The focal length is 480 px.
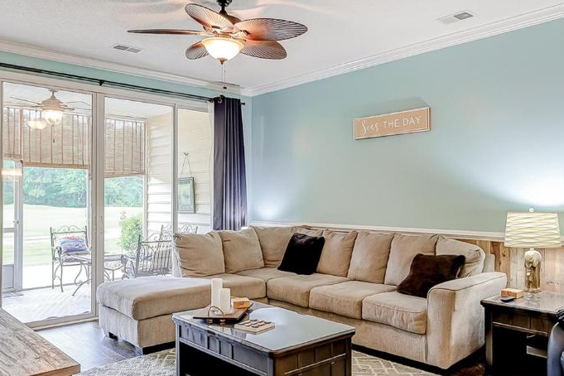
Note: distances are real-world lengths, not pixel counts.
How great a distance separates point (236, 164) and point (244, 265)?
1562mm

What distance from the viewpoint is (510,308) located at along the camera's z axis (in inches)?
124

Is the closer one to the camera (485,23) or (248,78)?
(485,23)

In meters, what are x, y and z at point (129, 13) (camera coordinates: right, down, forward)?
(-1.19, -1.36, 3.85)

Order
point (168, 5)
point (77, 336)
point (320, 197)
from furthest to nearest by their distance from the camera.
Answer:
point (320, 197) → point (77, 336) → point (168, 5)

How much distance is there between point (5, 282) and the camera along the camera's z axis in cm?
470

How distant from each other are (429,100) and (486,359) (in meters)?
2.36

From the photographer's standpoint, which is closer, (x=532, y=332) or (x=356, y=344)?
(x=532, y=332)

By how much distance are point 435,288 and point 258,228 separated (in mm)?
2677

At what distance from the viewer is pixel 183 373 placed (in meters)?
3.31

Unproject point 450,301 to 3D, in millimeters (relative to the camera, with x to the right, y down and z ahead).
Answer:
(1169, 785, 3222)

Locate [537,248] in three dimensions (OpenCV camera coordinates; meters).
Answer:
(1.84, 0.43, 3.32)

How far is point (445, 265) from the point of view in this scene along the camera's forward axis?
3731 mm

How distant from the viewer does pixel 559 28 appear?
3.60 meters

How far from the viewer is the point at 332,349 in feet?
9.23

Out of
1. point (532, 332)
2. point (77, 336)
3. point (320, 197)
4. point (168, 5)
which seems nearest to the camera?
point (532, 332)

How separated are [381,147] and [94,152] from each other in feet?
9.96

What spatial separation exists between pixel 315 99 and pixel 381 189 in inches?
56.8

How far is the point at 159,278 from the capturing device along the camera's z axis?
452cm

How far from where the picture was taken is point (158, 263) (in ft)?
18.4

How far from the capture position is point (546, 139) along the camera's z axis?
12.0 feet

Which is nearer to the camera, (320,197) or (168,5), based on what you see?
(168,5)

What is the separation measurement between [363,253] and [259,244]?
135 cm
